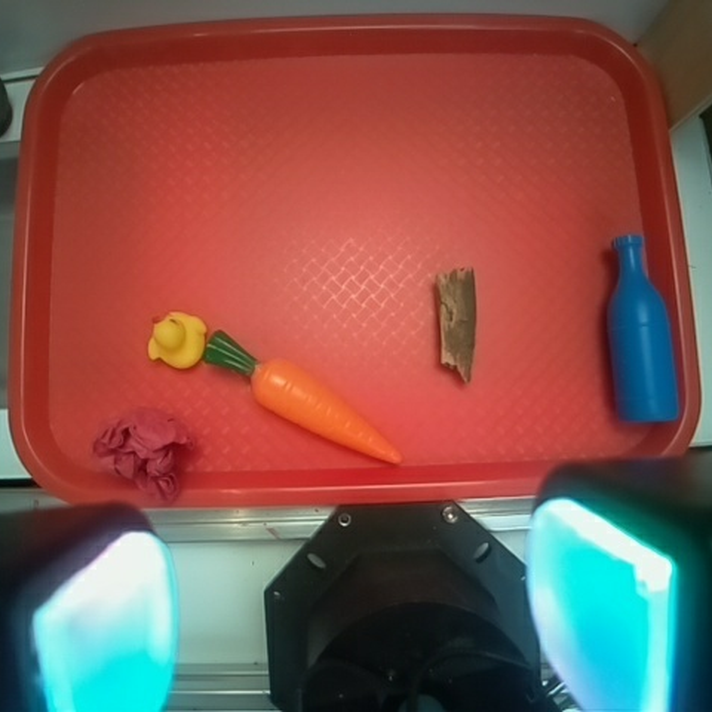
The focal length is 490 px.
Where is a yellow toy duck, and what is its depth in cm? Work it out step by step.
Pixel: (178, 340)
Edges: (153, 331), (204, 348)
Apparent span = √((204 - 153)² + (348 - 331)²) = 54 px
True span ≈ 3.0 cm
Distance = focal length · true span / apparent span = 490 · 3.0 / 54 = 27.2 cm
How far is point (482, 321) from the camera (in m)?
0.30
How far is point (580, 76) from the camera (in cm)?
31.5
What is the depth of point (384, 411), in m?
0.29
